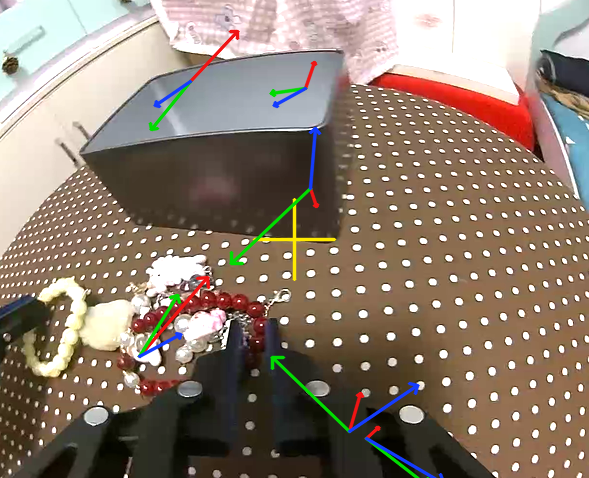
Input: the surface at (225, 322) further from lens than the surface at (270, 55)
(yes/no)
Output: No
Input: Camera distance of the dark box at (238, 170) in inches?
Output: 5.0
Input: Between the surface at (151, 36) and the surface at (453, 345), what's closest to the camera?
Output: surface at (453, 345)
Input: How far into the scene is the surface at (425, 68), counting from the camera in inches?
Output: 36.8
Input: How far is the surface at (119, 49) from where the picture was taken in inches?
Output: 25.1
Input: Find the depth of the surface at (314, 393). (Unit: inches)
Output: 2.8
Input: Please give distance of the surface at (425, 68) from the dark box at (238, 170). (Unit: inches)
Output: 45.4
